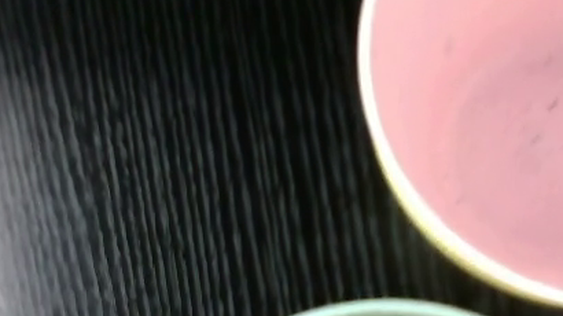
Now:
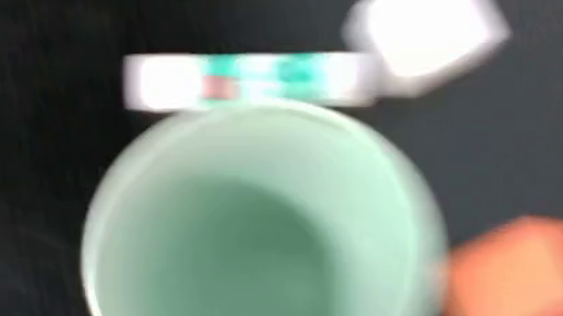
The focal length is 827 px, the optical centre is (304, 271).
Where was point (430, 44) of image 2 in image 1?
out of view
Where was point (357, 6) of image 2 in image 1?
out of view
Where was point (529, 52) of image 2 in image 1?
out of view
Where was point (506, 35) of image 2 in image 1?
out of view
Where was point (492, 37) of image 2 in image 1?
out of view
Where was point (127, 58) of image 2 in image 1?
out of view
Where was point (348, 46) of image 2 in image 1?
out of view
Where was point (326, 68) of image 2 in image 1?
out of view
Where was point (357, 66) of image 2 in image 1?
out of view
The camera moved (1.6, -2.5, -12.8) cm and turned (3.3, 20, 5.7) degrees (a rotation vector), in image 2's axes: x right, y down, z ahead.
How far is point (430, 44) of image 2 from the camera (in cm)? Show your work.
Same point in image 1: out of view, so can't triangulate
Estimated depth ≈ 37.6 cm
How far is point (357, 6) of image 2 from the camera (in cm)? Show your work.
Same point in image 1: out of view, so can't triangulate
Estimated depth ≈ 37.3 cm
